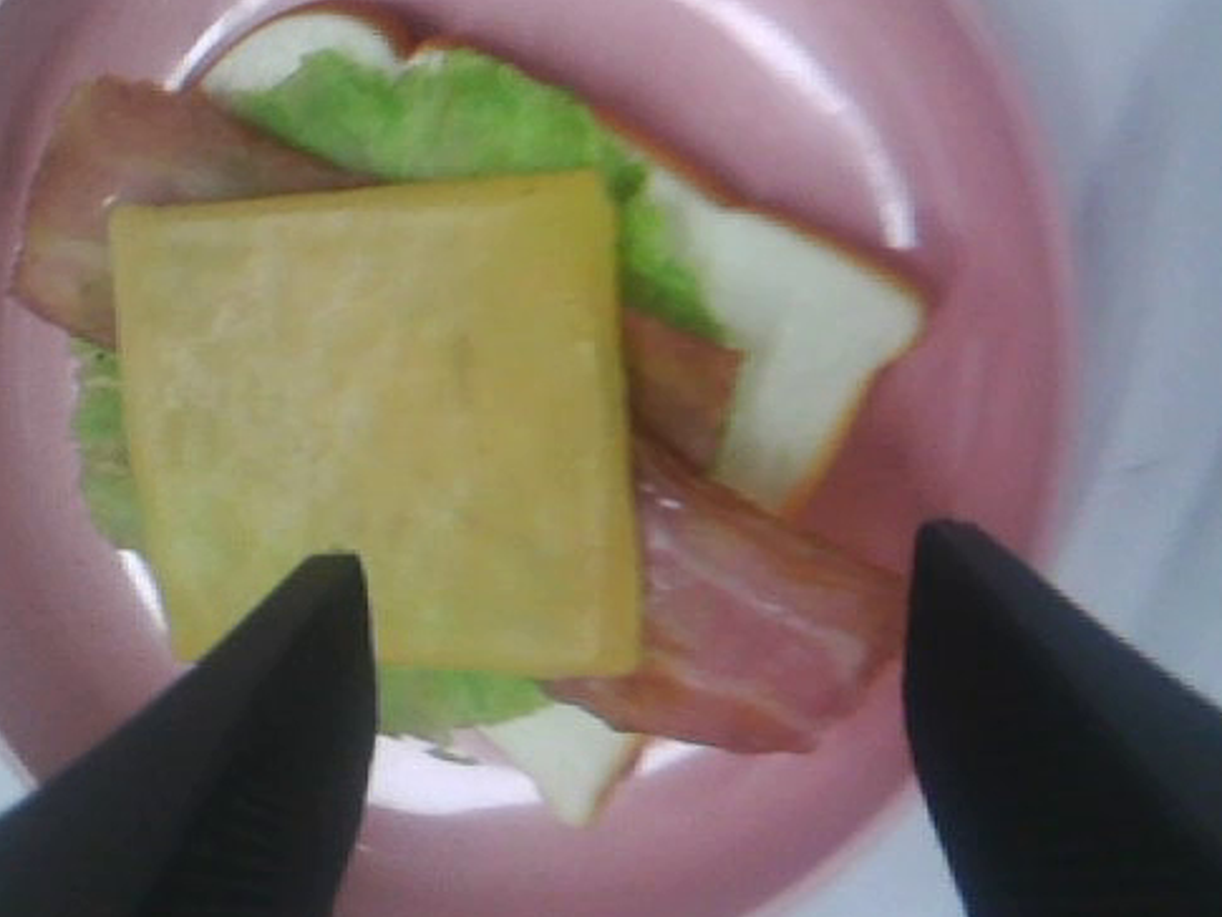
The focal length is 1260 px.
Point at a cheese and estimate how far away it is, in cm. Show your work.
Position in the image: (371, 371)
Edges: (360, 190), (394, 660)
Apparent size = √((394 − 360)² + (660 − 190)²) = 471 px
Actual size ≈ 7.8 cm
Depth = focal length × actual size / apparent size = 1260 × 7.8 / 471 = 20.9 cm
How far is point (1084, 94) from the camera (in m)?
0.216
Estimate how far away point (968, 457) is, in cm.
20.9
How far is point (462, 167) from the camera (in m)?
0.210
